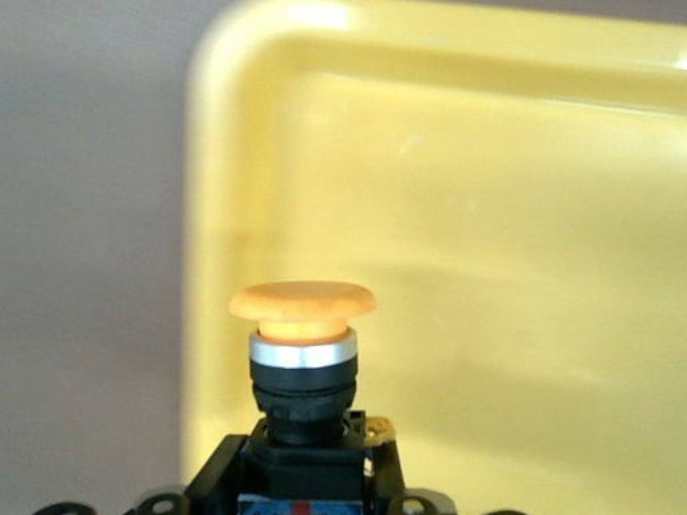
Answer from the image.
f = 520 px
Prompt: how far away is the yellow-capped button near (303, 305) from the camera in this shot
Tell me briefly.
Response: About 134 mm.

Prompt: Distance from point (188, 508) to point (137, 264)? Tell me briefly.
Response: 148 mm

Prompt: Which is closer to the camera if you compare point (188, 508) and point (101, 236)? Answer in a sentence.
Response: Point (188, 508) is closest.

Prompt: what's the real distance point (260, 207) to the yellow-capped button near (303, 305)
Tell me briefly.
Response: roughly 93 mm

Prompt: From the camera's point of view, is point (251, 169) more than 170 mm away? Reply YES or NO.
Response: YES

